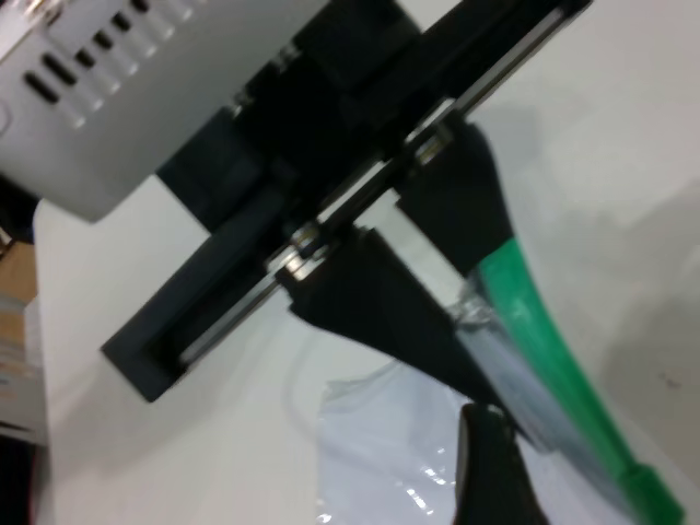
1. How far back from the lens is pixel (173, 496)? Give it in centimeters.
37.0 cm from the camera.
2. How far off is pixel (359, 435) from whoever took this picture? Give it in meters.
Roughly 0.305 m from the viewpoint.
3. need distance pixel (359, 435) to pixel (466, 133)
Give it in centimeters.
Straight line: 20.1 cm.
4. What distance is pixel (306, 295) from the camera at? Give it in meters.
About 0.143 m.
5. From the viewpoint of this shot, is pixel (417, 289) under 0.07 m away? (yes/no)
no
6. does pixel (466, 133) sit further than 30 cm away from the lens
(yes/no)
no
